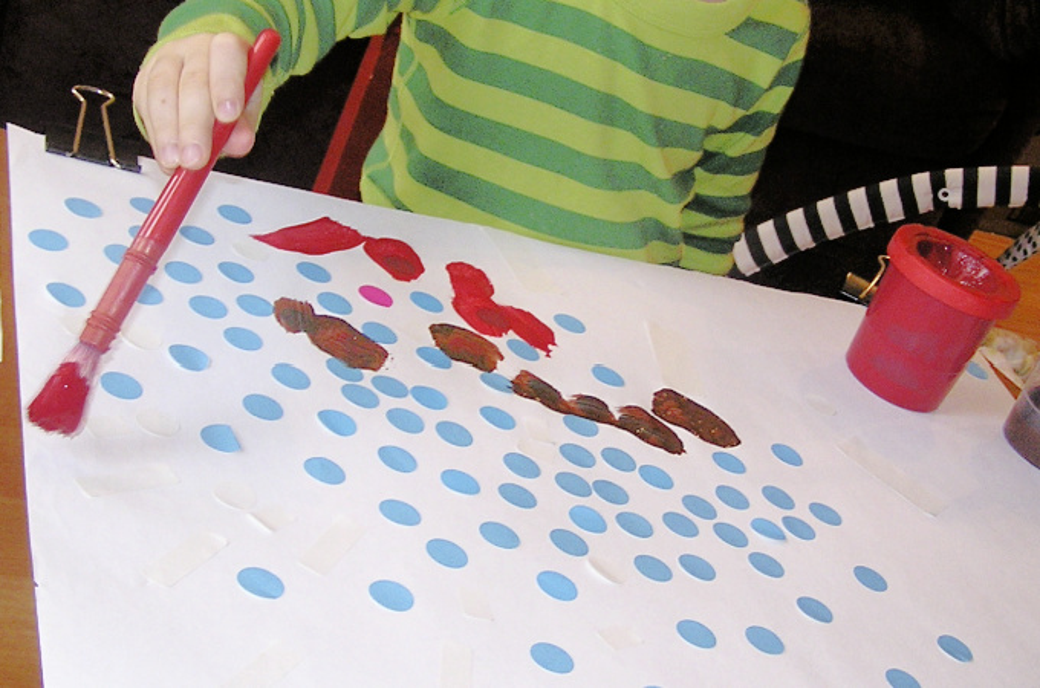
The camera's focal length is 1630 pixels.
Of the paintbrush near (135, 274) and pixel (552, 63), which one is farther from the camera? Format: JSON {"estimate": "pixel (552, 63)"}
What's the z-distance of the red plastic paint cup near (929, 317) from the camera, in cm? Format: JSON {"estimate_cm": 80.6}
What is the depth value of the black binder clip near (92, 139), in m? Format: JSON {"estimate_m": 0.736}
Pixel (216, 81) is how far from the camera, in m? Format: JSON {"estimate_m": 0.649}
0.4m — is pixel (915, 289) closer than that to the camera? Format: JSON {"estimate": false}
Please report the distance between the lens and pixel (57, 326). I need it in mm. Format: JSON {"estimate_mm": 634}
